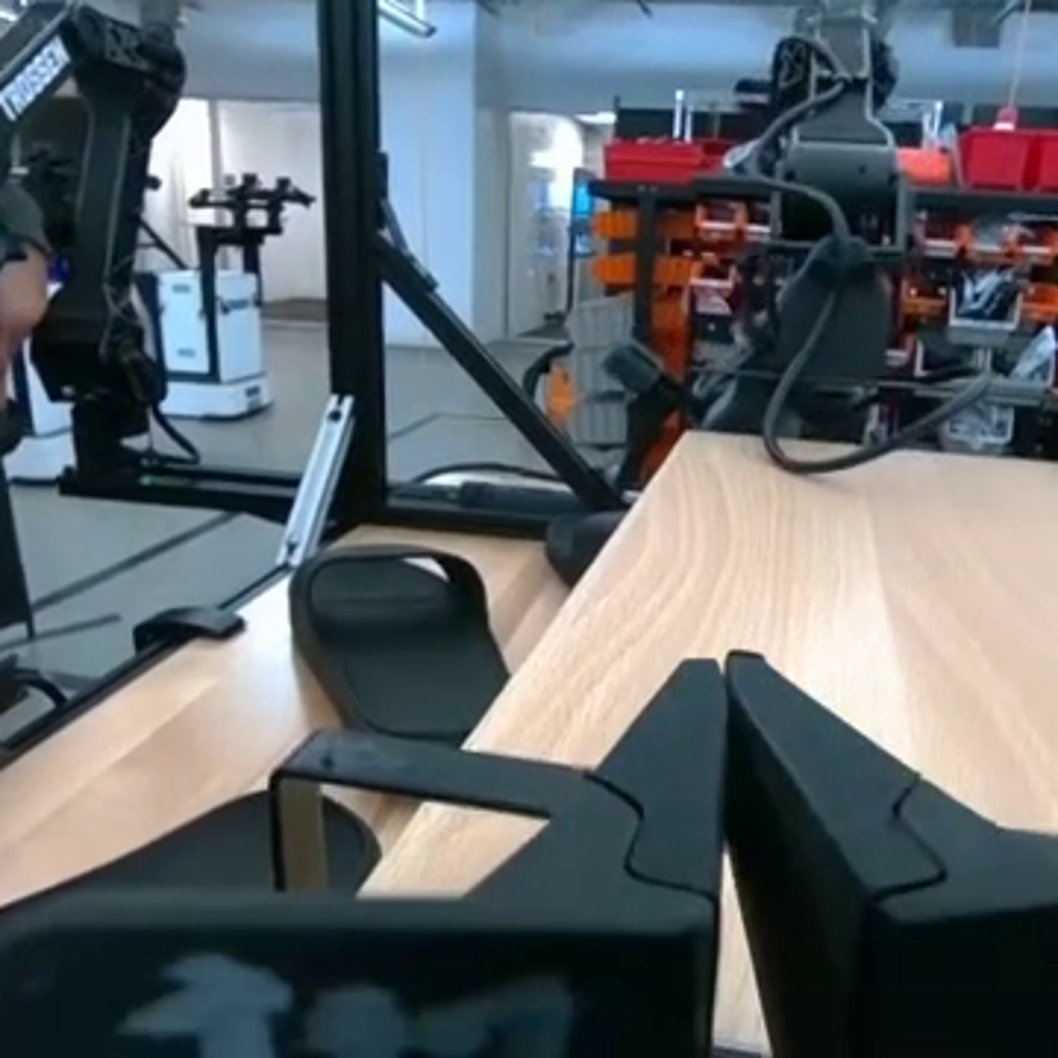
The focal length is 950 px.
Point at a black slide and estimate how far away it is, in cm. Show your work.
Pixel: (395, 642)
Edges: (302, 653), (493, 639)
Size in pixels = √((493 - 302)² + (653 - 639)²) = 192 px
Physical size ≈ 10.2 cm
Distance from the camera = focal length × physical size / size in pixels = 950 × 10.2 / 192 = 50.5 cm
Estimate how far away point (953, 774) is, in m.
0.19
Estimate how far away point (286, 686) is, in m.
0.51
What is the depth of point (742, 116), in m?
3.23
